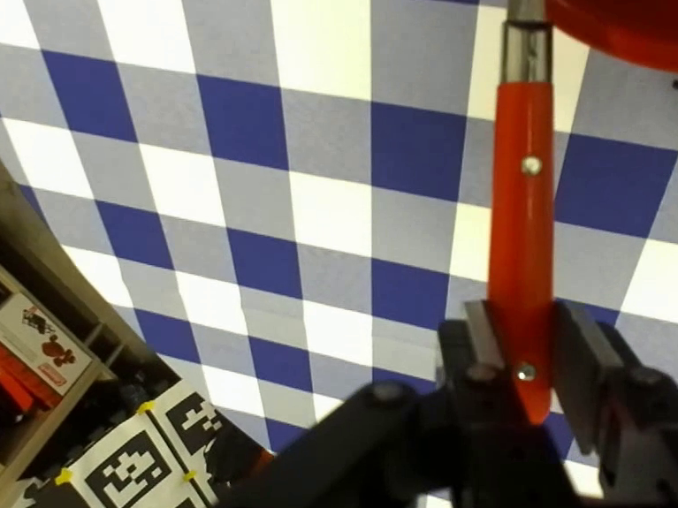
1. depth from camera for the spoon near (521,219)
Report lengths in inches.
6.2 in.
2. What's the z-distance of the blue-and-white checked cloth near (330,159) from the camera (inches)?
11.8 in.
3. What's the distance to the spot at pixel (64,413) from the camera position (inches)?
74.4 in.
